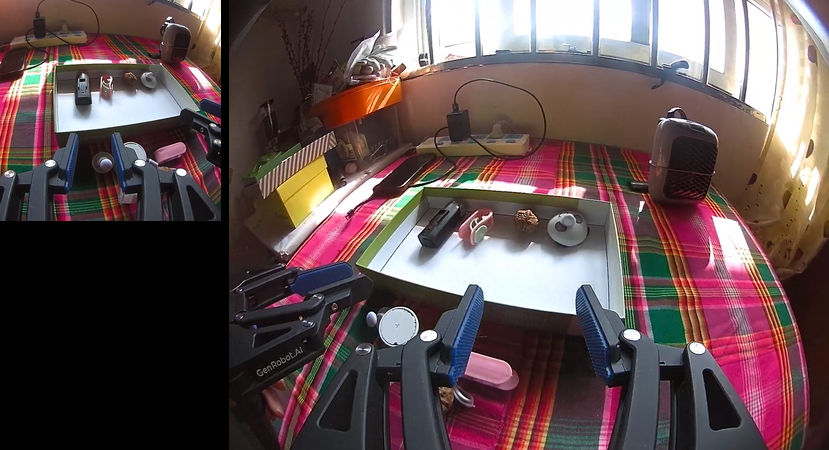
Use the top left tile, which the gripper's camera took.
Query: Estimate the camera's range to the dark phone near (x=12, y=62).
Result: Close to 29.6 centimetres.
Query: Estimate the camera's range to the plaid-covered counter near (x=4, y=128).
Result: Close to 18.1 centimetres.
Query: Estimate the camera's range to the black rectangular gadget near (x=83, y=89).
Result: Close to 22.5 centimetres.
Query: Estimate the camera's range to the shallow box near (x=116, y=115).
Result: Close to 22.0 centimetres.
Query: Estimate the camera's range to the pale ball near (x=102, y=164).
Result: Close to 13.4 centimetres.
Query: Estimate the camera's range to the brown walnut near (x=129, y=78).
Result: Close to 26.1 centimetres.
